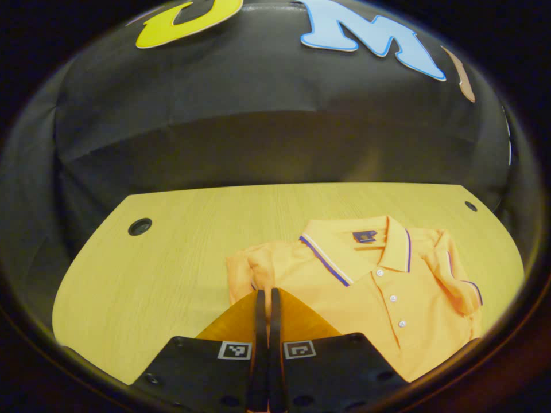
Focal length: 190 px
Which is the more distant of the shirt near column 370, row 286 and the point at column 158, row 101? The point at column 158, row 101.
Could you figure out which of the point at column 329, row 242 and the light wood table near column 175, row 229 is farther away? The light wood table near column 175, row 229.
Distance, the point at column 212, row 178 to the light wood table near column 175, row 229? A rough figure will do. Say it as you would aloud. Eighteen centimetres.
How much deeper does the point at column 166, row 273 sit in the image than the point at column 137, row 305? A rough figure will do. Say it as you would aloud. Six centimetres.
How far from the shirt near column 370, row 286 is the point at column 329, row 242? A rough figure will do. Say it as you would aloud. Ten centimetres.
Say the depth of the point at column 365, row 195. A rough figure will do. Say it as you would aloud. Thirty-nine centimetres.
Not the pixel distance, the real one: how far is the point at column 185, row 100 from the point at column 365, row 195? A rough figure will do. Say it as you would aloud. Forty-eight centimetres.
Could you estimate how far the point at column 212, row 178 is from the camera? A rough figure will do. Say it as you would aloud. Forty-three centimetres.
